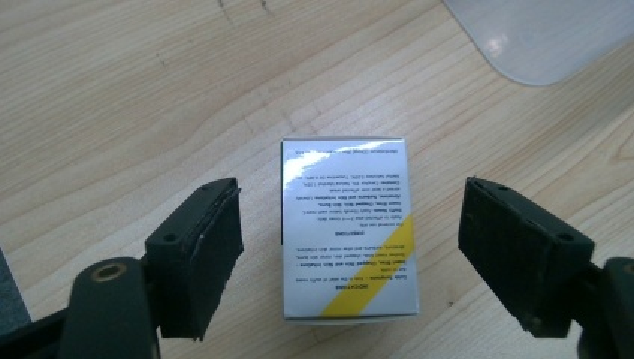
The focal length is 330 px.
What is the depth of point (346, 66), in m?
0.173
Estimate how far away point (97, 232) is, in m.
0.153
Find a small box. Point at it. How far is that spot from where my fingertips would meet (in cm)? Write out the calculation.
Where the fingertips would meet: at (344, 201), depth ≈ 11.4 cm
Small box: at (347, 225), depth ≈ 11.0 cm
Forward = object depth - fingertip depth = 11.0 - 11.4 = -0.4 cm
Right of the fingertips ≈ 0.1 cm
Down from the fingertips ≈ 0.8 cm
Straight-line distance = √(forward² + right² + down²) = √((-0.4)² + 0.1² + 0.8²) = 0.9 cm
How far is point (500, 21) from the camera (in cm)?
18.1
